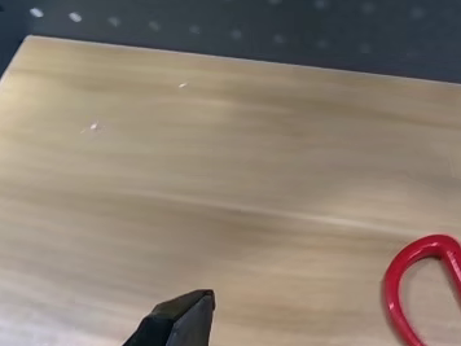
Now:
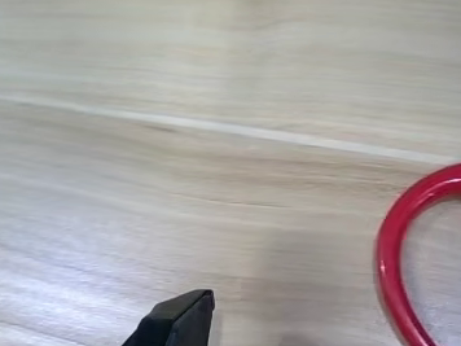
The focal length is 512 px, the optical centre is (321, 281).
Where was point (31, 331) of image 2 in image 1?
hidden
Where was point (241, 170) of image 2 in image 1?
[286, 240]
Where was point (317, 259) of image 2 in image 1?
[343, 297]
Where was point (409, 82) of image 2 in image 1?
[394, 185]
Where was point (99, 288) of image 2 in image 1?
hidden
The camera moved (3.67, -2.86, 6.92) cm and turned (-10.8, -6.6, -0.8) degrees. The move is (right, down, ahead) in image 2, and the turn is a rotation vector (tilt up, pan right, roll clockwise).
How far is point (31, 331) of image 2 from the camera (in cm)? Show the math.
Match in image 1: hidden, so can't triangulate
Depth by eye ≈ 15.5 cm
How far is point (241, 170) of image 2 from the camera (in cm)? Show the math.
Match in image 1: (286, 240)
Lens distortion: small
With the camera's turn undone = (286, 240) rotated by (10.8, 6.6, 0.8) degrees = (346, 140)
Disparity in x = 346 − 241 = 105 px
Pixels from centre = 346 − 321 = 25 px
Depth = (focal length × move right − pixels from centre × move ahead) / disparity = (512 × 3.67 − 25 × 6.92) / 105 = (1879.04 − 173) / 105 = 1706.04 / 105 = 16.2 cm
